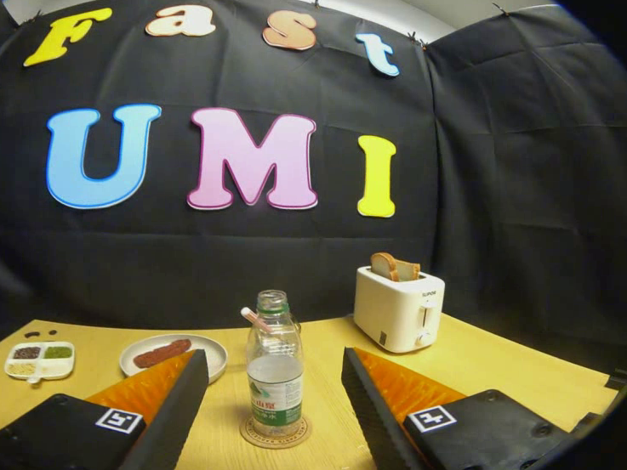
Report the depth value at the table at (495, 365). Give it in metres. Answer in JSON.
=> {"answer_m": 0.401}
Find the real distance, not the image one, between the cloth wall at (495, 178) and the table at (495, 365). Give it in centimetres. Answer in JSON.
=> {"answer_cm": 78.9}
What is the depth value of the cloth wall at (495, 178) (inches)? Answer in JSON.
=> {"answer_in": 34.7}
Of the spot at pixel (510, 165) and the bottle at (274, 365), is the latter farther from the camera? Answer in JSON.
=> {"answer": false}
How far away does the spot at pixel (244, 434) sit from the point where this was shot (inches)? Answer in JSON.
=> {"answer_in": 9.6}
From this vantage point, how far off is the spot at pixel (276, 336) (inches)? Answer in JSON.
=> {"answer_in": 9.6}
